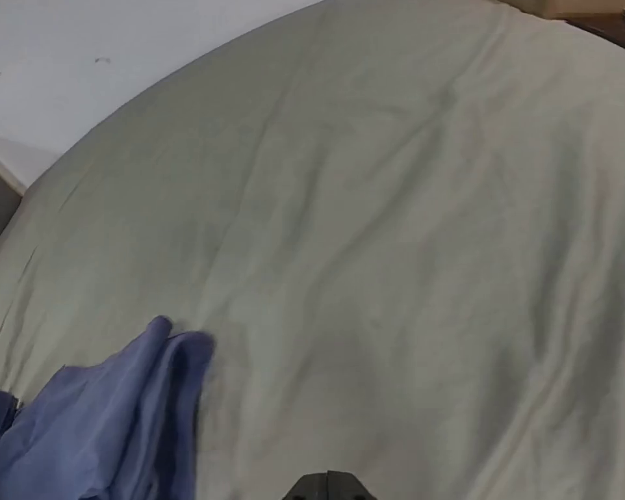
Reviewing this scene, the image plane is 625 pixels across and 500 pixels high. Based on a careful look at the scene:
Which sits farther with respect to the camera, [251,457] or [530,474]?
[251,457]

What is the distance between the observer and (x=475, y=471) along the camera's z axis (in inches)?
5.17

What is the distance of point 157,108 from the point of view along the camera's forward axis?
73.5 cm

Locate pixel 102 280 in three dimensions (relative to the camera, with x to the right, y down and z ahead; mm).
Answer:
(-227, 24, 361)

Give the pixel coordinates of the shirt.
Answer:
[106,448]

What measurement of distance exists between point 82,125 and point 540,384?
1346mm

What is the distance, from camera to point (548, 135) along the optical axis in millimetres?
247

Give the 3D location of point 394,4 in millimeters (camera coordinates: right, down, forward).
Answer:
(152, -492, 627)

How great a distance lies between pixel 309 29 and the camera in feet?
2.207

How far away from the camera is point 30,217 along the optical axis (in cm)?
76.3

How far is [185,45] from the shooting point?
94.4 cm

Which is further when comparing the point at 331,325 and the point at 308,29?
the point at 308,29

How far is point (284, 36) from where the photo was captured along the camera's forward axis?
709 mm

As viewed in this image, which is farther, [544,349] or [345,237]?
[345,237]

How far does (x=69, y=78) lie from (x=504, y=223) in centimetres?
125.3

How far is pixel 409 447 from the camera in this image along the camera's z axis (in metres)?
0.151

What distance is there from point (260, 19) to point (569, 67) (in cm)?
86.1

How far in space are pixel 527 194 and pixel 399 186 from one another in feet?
0.299
